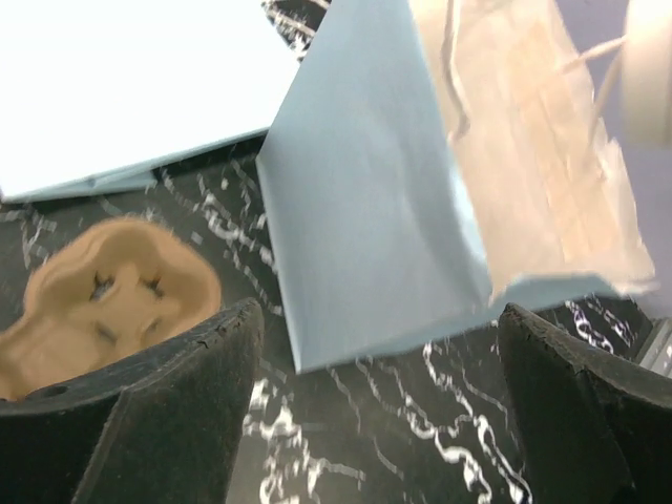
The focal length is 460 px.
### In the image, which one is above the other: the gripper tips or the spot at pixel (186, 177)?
the spot at pixel (186, 177)

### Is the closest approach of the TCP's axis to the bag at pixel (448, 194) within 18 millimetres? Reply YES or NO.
NO

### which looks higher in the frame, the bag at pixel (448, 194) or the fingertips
the bag at pixel (448, 194)

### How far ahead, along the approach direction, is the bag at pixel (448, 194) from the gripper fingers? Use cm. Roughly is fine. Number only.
7

